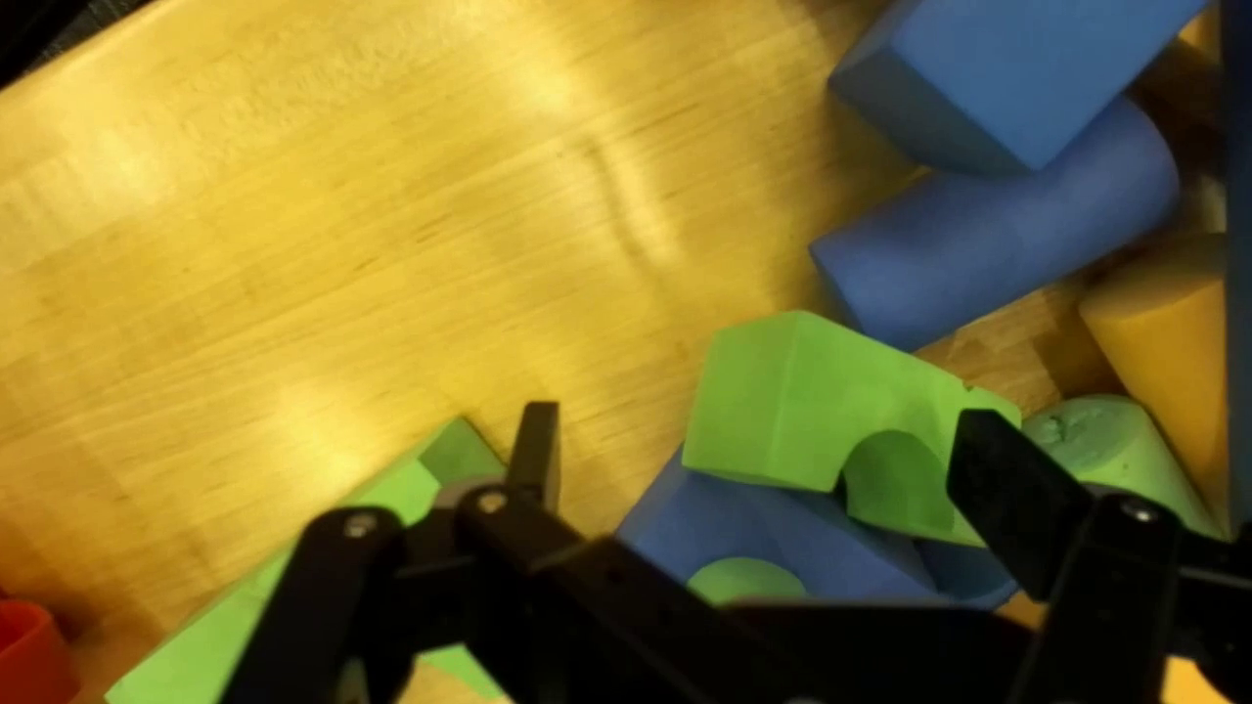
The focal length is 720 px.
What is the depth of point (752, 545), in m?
0.20
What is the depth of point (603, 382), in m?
0.23
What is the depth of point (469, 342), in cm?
23.3
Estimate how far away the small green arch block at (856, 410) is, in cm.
16.9
